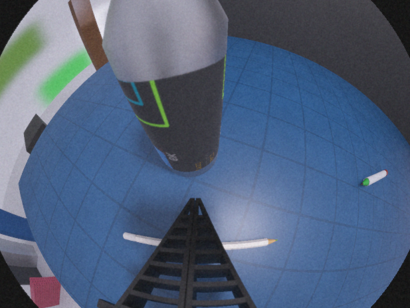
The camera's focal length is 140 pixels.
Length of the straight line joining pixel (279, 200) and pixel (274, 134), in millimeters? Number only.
82
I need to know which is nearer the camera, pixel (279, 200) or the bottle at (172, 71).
bottle at (172, 71)
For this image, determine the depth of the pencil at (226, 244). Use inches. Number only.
4.0
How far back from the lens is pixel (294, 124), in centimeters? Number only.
17.1
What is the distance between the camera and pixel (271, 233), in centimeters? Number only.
10.9
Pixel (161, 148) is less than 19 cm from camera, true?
Yes
